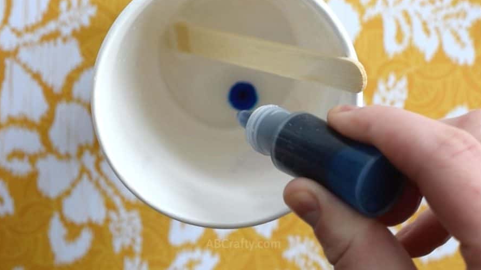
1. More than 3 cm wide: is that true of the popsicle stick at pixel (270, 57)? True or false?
false
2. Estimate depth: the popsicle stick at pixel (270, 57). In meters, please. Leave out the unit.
0.284
